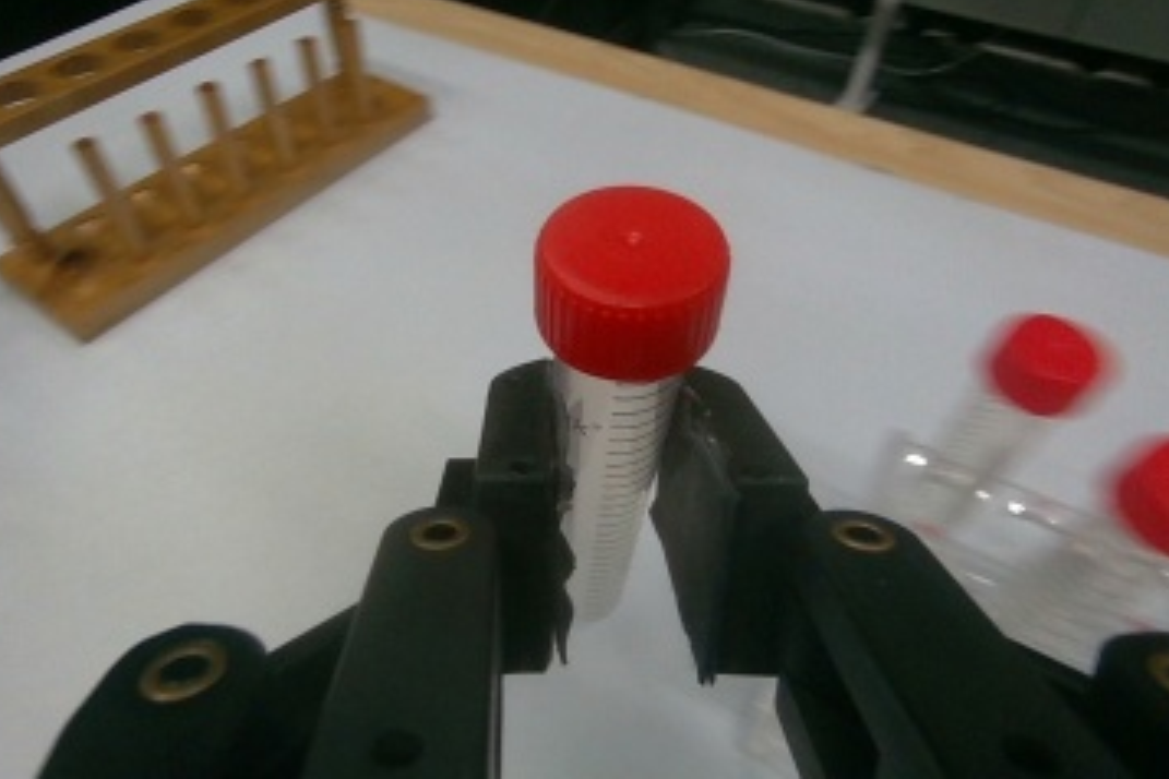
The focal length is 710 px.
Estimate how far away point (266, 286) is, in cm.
34.3
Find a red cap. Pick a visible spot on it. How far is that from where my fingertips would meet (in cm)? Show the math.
Where the fingertips would meet: pixel (595, 427), depth ≈ 11.2 cm
Red cap: pixel (630, 247), depth ≈ 6.7 cm
Ahead = object depth − fingertip depth = 6.7 − 11.2 = -4.5 cm
Right of the fingertips ≈ 0.0 cm
Down from the fingertips ≈ -2.0 cm
Total distance = √(ahead² + right² + down²) = √((-4.5)² + 0.0² + (-2.0)²) = 4.9 cm
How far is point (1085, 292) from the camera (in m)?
0.34
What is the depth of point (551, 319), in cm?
7.0
